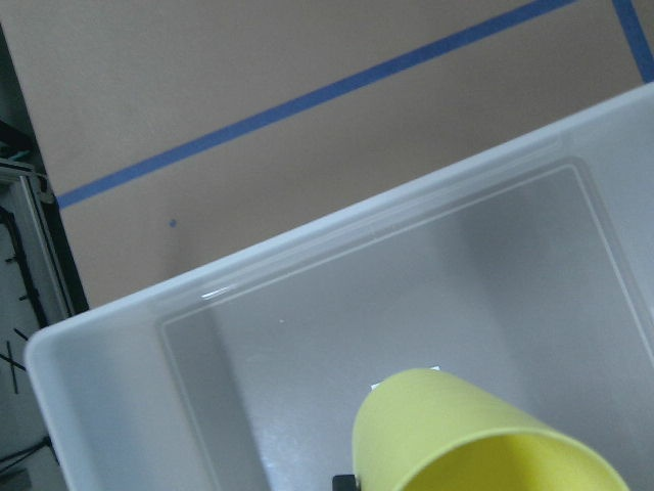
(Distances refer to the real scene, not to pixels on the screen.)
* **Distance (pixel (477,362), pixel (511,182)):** 11.4 cm
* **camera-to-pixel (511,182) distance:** 29.5 cm
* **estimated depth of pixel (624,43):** 28.5 cm
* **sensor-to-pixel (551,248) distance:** 29.2 cm
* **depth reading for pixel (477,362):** 29.9 cm
